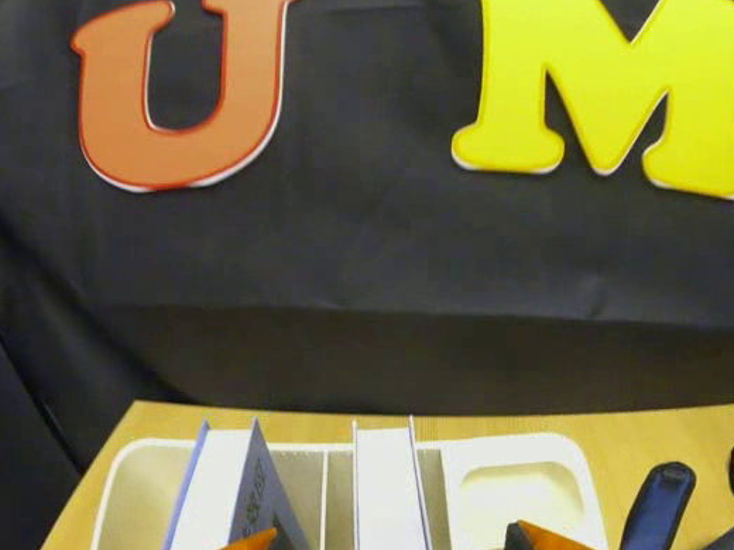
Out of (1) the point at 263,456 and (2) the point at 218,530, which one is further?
(1) the point at 263,456

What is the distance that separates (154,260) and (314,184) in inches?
8.53

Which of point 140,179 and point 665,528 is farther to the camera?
point 140,179

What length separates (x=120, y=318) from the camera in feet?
1.76

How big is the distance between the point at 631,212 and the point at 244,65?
445 mm

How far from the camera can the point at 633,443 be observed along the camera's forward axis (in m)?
0.47

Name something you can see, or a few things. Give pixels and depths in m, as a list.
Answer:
- white bookshelf (130,506): 0.262 m

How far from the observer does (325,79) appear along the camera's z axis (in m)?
0.43

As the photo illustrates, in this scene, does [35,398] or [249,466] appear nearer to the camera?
[249,466]

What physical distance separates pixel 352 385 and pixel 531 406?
0.775ft

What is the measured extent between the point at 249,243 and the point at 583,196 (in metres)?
0.37

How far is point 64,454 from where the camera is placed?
641 mm

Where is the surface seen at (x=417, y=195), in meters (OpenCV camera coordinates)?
(0.051, -0.095, 0.464)

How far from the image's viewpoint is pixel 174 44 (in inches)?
16.14

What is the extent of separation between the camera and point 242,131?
0.45 meters

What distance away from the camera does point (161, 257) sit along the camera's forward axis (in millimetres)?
499

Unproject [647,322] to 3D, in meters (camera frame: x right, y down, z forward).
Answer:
(0.338, 0.054, 0.470)

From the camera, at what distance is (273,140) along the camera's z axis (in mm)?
448
